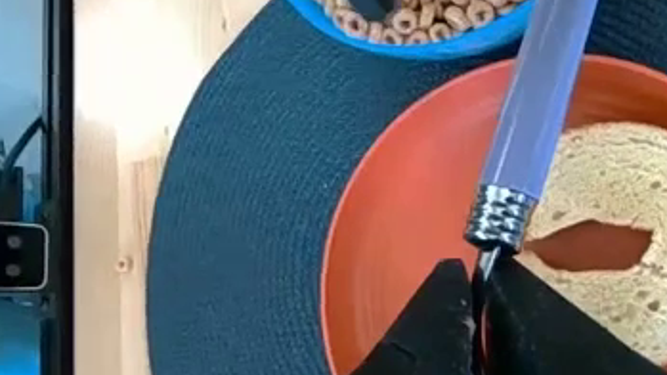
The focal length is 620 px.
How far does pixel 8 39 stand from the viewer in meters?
1.86

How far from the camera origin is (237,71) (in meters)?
0.38

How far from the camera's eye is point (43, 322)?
1.458 feet

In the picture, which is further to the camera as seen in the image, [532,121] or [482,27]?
[482,27]

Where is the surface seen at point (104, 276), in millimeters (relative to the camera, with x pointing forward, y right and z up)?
(424, -149, -58)

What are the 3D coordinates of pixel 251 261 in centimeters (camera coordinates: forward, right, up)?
(35.7, -4.5, -4.1)

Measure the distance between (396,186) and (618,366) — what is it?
22.9cm

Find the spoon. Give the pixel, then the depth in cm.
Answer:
(549, 27), 10.4 cm

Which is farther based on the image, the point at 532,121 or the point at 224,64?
the point at 224,64

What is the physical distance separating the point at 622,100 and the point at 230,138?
0.733 ft

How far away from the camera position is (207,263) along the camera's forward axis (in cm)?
37.4

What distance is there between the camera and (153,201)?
40.5 centimetres

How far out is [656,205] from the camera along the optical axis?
0.734ft

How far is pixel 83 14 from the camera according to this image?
1.553ft

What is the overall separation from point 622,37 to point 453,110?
8.1cm

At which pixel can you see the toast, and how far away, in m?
(646,238), 0.226 m

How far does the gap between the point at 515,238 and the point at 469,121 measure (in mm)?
182

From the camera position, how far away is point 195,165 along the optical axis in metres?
0.39

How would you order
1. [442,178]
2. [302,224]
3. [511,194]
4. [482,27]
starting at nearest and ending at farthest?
1. [511,194]
2. [482,27]
3. [442,178]
4. [302,224]
